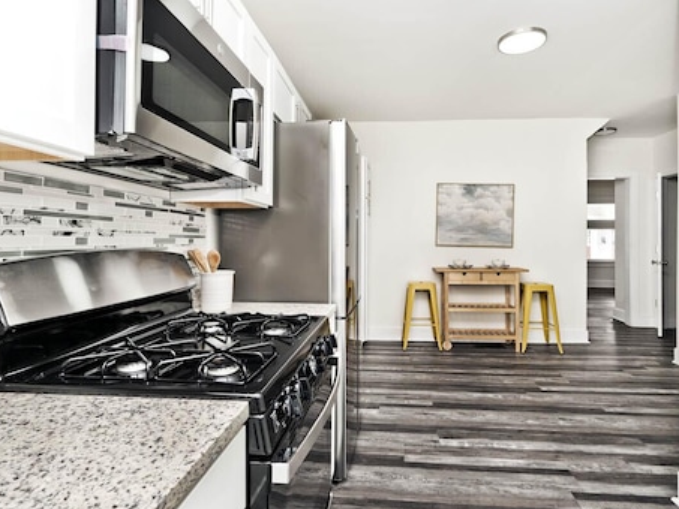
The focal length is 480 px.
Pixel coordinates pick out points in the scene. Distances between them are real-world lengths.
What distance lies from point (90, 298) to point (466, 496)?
5.61ft

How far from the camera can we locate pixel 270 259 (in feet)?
7.55

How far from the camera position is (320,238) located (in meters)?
2.23

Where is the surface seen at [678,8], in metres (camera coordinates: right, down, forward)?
(1.84, -1.34, 2.43)

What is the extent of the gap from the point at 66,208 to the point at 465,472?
2.01 meters

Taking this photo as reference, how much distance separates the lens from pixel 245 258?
2.35 meters

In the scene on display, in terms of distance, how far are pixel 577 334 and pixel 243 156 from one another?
14.9 ft

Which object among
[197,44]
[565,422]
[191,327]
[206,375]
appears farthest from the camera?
[565,422]

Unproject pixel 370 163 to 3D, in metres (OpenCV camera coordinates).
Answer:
(0.36, -1.01, 5.25)

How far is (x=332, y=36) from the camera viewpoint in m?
2.89

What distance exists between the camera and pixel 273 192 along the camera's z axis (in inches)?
89.4

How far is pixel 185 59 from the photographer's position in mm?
1223

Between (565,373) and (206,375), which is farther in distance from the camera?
(565,373)

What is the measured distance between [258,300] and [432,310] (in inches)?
121

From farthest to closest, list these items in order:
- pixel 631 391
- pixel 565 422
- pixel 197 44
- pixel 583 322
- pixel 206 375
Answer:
pixel 583 322, pixel 631 391, pixel 565 422, pixel 197 44, pixel 206 375

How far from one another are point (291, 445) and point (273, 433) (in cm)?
14

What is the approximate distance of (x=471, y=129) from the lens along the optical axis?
199 inches

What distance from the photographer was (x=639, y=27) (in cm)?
267

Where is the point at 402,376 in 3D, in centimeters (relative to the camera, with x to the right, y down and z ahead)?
(52, 99, 389)

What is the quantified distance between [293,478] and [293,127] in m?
1.62

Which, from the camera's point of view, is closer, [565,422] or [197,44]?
[197,44]

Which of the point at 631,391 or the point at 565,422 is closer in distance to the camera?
the point at 565,422

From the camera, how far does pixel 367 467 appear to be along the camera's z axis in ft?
7.68
